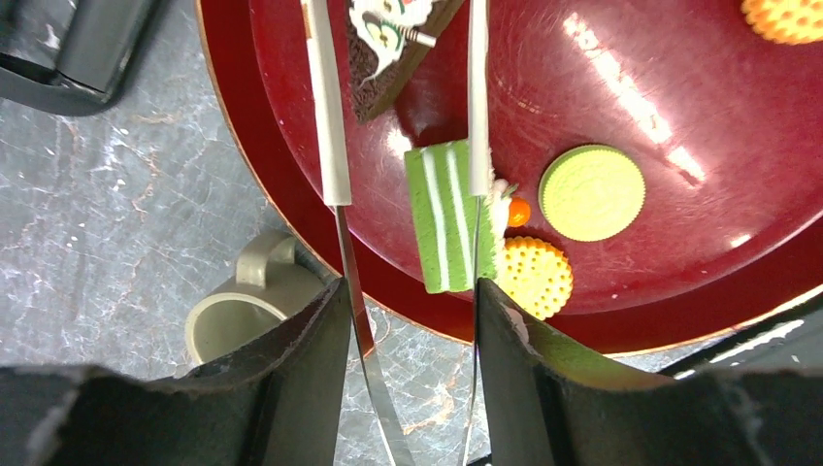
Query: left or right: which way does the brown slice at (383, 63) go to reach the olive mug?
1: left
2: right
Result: 1
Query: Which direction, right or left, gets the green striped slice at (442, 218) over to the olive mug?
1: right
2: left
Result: 2
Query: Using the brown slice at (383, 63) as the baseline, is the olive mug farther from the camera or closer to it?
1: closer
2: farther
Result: 2
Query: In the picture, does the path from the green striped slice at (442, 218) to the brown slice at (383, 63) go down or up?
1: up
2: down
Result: 1
